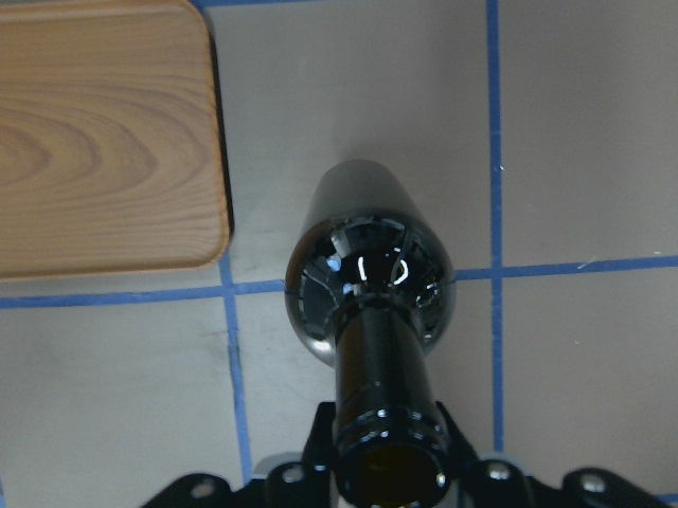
Am I right that the surface at x=402, y=280 is closer to the camera than the surface at x=596, y=224, or not? (yes/no)
Yes.
